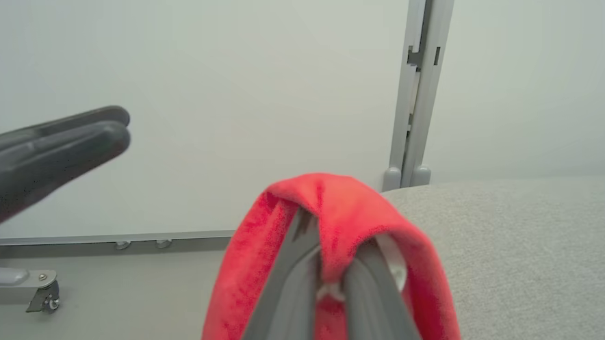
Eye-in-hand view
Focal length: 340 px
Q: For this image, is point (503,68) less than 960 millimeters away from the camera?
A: yep
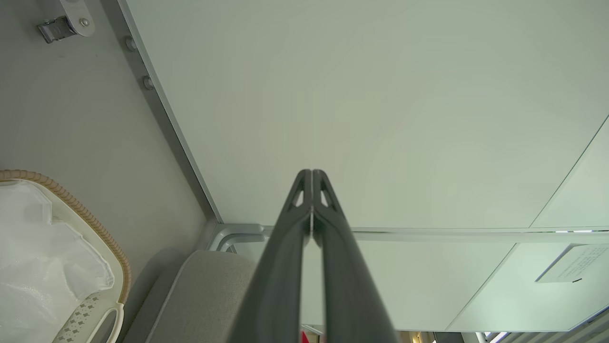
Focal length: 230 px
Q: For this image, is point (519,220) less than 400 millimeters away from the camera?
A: nope
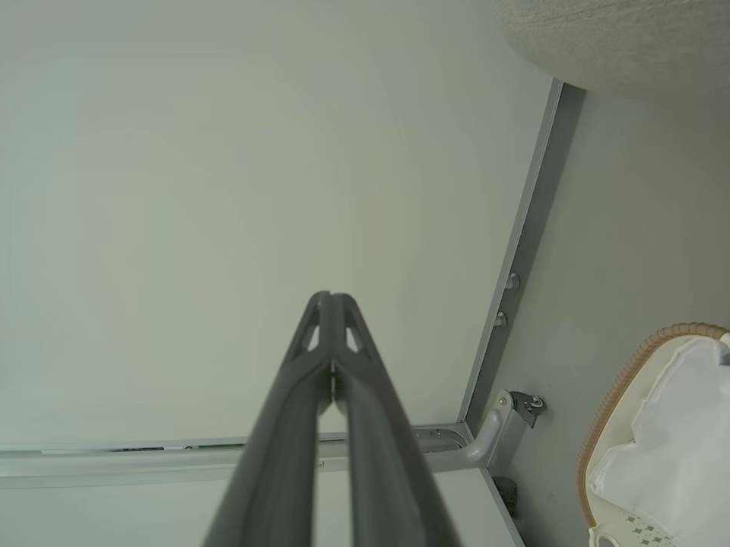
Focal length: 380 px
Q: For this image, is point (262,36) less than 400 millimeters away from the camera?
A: nope
